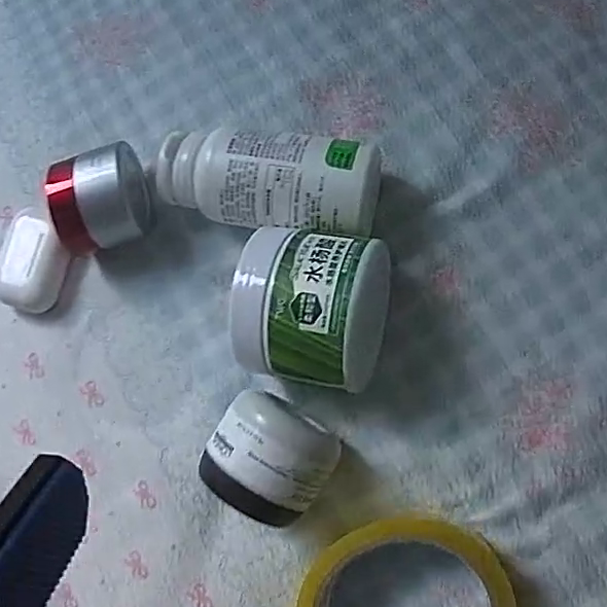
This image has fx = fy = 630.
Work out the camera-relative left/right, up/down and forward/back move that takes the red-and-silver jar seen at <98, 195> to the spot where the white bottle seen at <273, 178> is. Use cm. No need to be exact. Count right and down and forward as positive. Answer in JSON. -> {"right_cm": 9, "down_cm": -1, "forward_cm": 0}
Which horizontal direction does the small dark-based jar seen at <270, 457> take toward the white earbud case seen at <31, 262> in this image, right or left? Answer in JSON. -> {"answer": "left"}
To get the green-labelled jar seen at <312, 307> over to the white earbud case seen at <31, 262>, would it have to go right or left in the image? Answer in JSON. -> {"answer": "left"}
